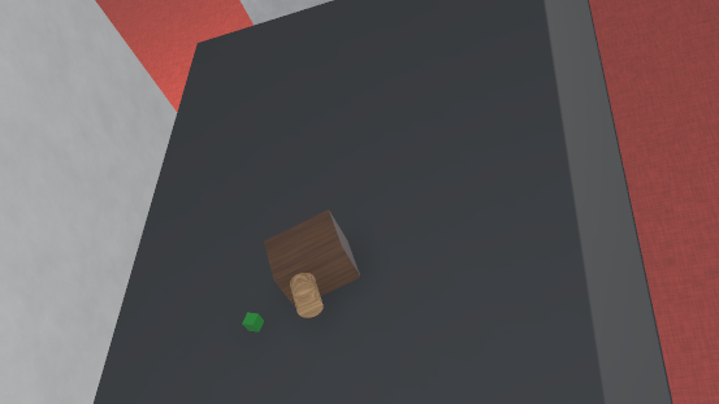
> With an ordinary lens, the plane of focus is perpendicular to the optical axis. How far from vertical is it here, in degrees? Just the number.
43
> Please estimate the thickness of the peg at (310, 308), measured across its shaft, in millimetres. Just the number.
35
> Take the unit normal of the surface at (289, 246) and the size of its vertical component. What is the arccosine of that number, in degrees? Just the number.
0
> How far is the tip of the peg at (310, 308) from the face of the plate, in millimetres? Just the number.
50
